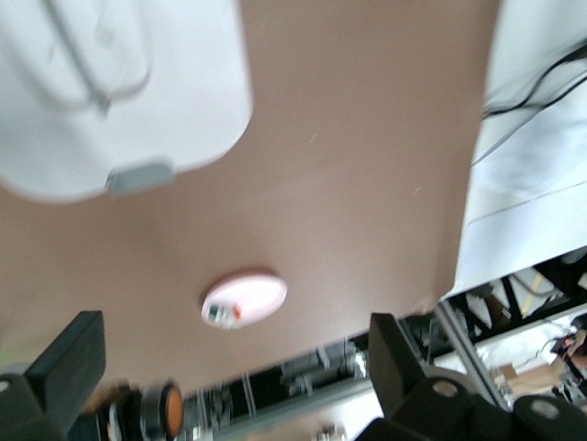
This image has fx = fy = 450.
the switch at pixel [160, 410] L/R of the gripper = left
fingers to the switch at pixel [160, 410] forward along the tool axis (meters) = 0.127
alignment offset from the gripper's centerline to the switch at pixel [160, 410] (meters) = left: 0.060, then down: 0.113
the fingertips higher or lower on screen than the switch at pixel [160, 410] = higher
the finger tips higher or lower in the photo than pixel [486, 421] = higher
